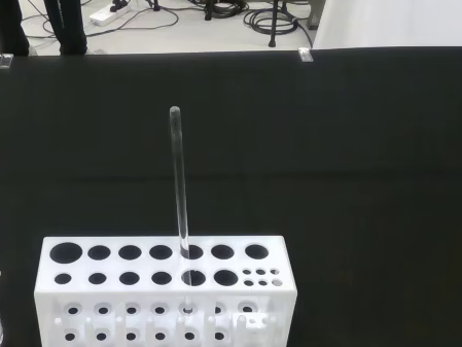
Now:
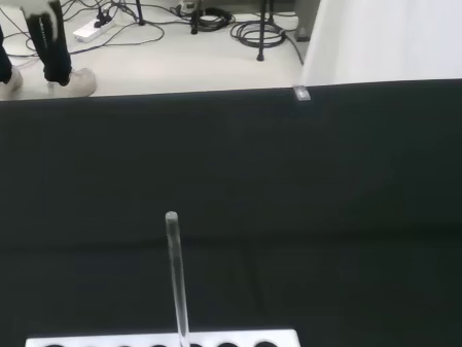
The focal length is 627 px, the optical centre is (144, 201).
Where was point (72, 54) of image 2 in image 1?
[88, 36]
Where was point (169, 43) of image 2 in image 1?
[183, 29]
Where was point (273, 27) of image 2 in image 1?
[285, 15]
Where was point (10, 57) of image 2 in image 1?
[28, 37]
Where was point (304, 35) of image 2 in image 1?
[315, 23]
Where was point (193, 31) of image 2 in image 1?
[207, 17]
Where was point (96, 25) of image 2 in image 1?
[112, 9]
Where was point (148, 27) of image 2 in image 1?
[163, 12]
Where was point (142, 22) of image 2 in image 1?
[157, 7]
